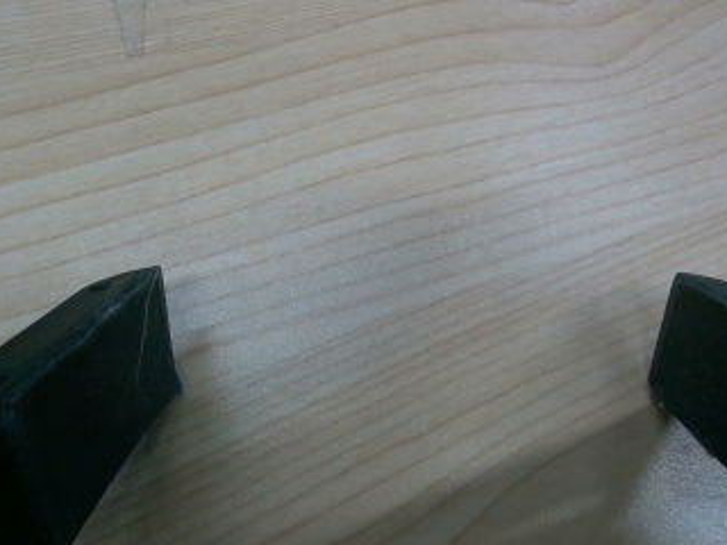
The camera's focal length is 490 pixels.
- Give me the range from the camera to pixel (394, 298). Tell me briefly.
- Estimated at 10.8 centimeters.
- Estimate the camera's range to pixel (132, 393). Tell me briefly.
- I'd say 7.5 centimeters.
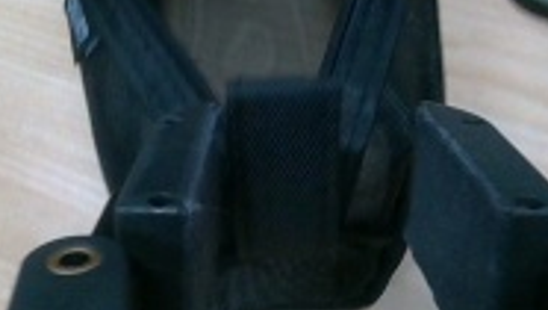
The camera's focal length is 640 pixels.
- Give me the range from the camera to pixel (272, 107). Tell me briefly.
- Estimated at 9.6 centimeters.
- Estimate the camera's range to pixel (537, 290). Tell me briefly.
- I'd say 7.7 centimeters.
